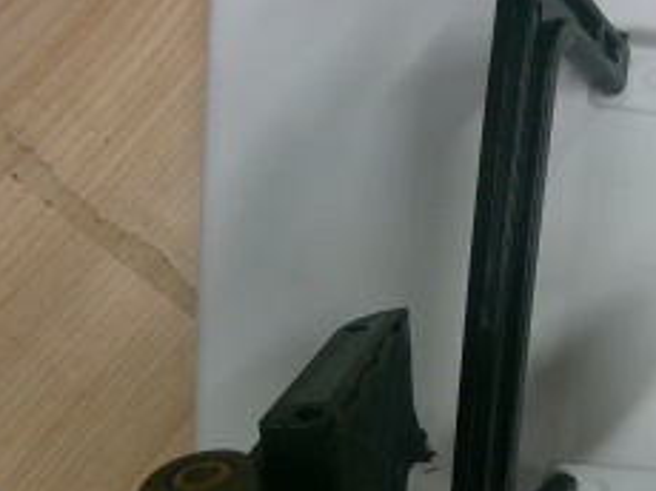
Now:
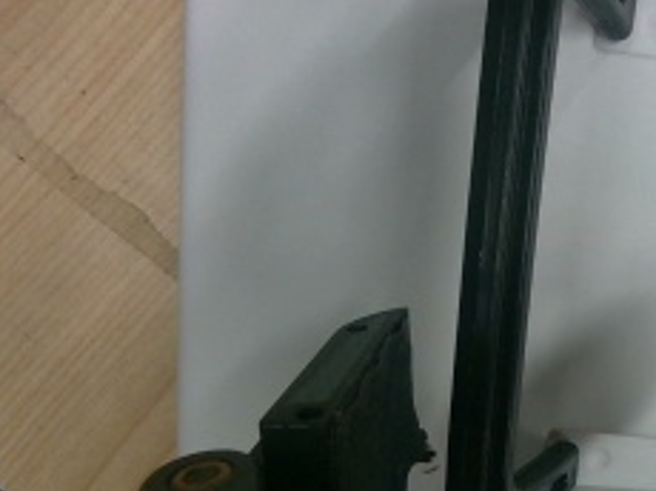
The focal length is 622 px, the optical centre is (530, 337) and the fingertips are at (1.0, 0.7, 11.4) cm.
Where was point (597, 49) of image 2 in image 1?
[592, 105]
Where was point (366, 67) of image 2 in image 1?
[376, 113]
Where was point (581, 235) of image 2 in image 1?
[582, 248]
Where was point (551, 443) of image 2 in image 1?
[550, 476]
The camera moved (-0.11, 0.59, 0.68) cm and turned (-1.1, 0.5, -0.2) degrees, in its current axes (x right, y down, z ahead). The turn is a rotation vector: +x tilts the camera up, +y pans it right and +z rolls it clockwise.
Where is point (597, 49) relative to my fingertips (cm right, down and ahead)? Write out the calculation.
In image 1: (592, 105)
Lens distortion: small
Without the rotation = (592, 105) rotated by (1.1, -0.5, 0.2) degrees = (588, 92)
Disparity in y = 92 - 49 = 43 px
Pixels from centre = 92 - 337 = -245 px
Depth = (focal length * move down - pixels from centre * move ahead) / disparity = (622 * 0.59 - (-245) * 0.68) / 43 = (366.98 - (-166.6)) / 43 = 533.58 / 43 = 12.4 cm
Right of the camera = (x - centre x) * depth / focal length = (597 - 530) * 12.4 / 622 = 1.3 cm
Down from the camera = (y - centre y) * depth / focal length = (49 - 337) * 12.4 / 622 = -5.7 cm
Offset = (right, down, depth) - fingertips = (1.3, -5.7, 12.4) - (1.0, 0.7, 11.4) = (0.3, -6.4, 1.0) cm
Between the fingers? no
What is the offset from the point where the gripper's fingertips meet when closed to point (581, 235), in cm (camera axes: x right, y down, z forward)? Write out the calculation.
In image 1: (582, 248)
Lens distortion: small
Without the rotation = (582, 248) rotated by (1.1, -0.5, 0.2) degrees = (577, 236)
Disparity in x = 577 - 581 = -4 px, too small to triangulate
Estimated depth ≈ 13.5 cm
Right of the camera = (x - centre x) * depth / focal length = (581 - 530) * 13.5 / 622 = 1.1 cm
Down from the camera = (y - centre y) * depth / focal length = (235 - 337) * 13.5 / 622 = -2.2 cm
Offset = (right, down, depth) - fingertips = (1.1, -2.2, 13.5) - (1.0, 0.7, 11.4) = (0.1, -2.9, 2.1) cm
Between the fingers? no
